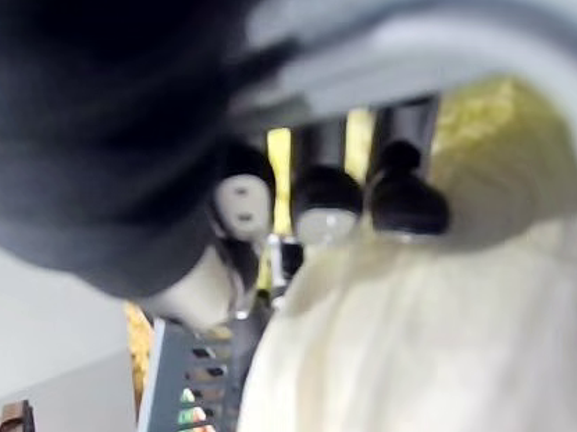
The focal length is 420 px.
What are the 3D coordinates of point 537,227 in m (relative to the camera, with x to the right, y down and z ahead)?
(0.063, 0.003, 0.114)

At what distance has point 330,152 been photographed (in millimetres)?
100

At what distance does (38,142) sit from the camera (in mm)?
51

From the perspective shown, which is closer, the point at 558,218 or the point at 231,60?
the point at 231,60

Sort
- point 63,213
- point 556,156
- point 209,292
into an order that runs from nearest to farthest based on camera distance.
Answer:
point 63,213 < point 209,292 < point 556,156

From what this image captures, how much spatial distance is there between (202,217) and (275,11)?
0.035 meters

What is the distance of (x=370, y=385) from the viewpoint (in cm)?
10.1

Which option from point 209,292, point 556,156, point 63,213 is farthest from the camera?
point 556,156

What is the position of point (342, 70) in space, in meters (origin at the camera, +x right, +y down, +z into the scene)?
(0.008, -0.023, 0.069)

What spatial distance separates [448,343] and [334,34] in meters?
0.074

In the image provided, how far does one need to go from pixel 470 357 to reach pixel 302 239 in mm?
46

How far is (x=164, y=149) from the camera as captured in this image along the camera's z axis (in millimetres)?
62

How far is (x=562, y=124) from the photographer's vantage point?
0.136 m

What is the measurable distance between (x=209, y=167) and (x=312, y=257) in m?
0.067

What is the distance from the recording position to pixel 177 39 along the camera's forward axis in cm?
5.5

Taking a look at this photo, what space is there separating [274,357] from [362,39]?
0.088 meters

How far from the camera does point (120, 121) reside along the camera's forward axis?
55 mm

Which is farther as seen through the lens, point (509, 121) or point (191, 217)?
point (509, 121)

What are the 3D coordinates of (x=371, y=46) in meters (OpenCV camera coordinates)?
(0.012, -0.025, 0.064)

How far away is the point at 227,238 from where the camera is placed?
3.75 inches

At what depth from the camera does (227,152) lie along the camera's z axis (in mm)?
88

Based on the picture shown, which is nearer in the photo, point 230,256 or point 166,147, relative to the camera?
point 166,147
